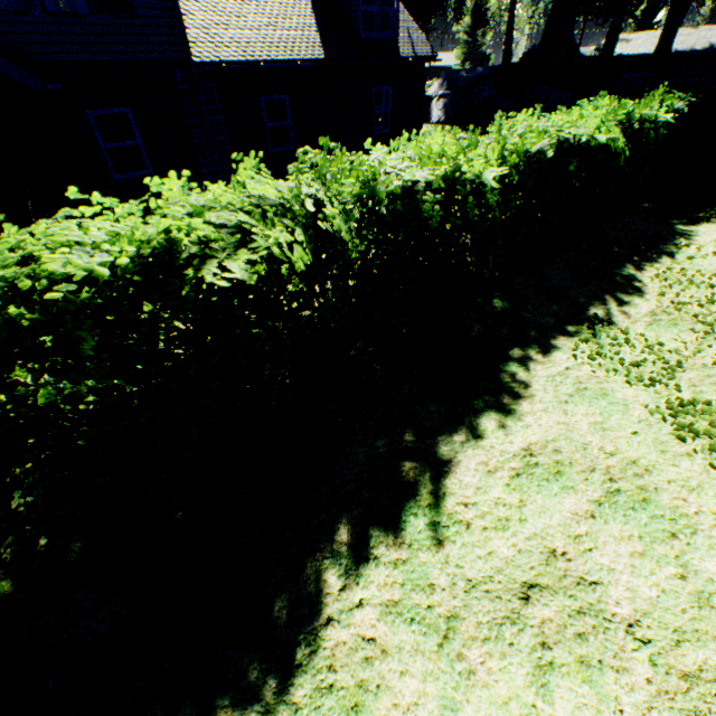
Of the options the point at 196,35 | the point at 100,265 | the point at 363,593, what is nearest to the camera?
the point at 100,265

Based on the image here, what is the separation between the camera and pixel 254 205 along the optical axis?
3434 millimetres

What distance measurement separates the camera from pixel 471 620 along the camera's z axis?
9.22ft

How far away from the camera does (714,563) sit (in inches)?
112

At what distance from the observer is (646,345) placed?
5.12 m

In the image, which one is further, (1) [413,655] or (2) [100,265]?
(1) [413,655]

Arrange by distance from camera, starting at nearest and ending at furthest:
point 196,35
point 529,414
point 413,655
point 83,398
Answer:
point 413,655
point 83,398
point 529,414
point 196,35

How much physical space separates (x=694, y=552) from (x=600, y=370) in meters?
2.31

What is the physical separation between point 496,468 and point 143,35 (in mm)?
12862

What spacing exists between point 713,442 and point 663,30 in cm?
5803

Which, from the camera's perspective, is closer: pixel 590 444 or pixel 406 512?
pixel 406 512

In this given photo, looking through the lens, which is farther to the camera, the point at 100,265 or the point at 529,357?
the point at 529,357

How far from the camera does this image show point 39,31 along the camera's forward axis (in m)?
8.02

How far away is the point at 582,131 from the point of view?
19.6ft

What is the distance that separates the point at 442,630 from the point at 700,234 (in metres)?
10.1

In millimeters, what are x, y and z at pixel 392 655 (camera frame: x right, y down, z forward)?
(255, 2220, 2676)

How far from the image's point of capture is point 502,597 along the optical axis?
2.88 m

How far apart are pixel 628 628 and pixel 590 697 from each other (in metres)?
0.56

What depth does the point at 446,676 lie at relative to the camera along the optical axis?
2572mm

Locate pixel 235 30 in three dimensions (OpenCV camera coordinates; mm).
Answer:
(-3724, -9948, 10883)

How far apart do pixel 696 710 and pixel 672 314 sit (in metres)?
5.38

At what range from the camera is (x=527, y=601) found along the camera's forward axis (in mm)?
2842

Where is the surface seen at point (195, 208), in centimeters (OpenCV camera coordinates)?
(-133, -122, 293)
